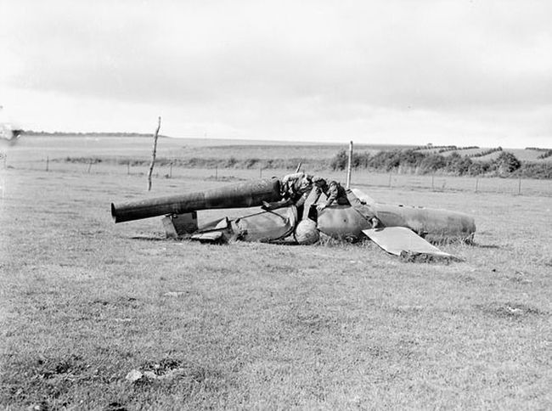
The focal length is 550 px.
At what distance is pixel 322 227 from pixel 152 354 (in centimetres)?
821

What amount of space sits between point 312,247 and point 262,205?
1.73m

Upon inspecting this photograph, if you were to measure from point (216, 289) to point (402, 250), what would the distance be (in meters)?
4.95

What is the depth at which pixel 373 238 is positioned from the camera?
13.0 m

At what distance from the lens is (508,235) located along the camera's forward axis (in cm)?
1678

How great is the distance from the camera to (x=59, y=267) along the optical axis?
986 cm

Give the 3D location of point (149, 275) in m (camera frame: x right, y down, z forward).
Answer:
(-2.20, 1.22, 9.65)

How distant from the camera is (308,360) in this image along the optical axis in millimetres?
5973

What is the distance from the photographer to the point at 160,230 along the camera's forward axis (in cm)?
1562

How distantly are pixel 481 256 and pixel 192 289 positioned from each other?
23.4 feet

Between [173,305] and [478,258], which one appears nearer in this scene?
[173,305]

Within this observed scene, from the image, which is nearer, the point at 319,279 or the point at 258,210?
the point at 319,279

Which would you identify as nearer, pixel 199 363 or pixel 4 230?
pixel 199 363

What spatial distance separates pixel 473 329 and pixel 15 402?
5.38m

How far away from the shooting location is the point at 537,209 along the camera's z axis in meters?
27.0

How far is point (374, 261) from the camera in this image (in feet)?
38.3

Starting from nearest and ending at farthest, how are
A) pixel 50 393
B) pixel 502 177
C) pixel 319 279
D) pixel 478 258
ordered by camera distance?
pixel 50 393
pixel 319 279
pixel 478 258
pixel 502 177

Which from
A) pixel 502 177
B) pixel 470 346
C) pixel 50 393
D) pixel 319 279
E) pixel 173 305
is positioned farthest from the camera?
pixel 502 177

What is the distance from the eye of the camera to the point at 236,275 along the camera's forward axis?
391 inches

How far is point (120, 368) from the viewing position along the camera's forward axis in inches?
217

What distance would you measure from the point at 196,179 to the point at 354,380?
40.5 meters

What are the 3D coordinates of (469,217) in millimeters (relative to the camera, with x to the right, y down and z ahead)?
(5150, 328, 14711)

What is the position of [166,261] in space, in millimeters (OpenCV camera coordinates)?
(-2167, 1122, 10961)
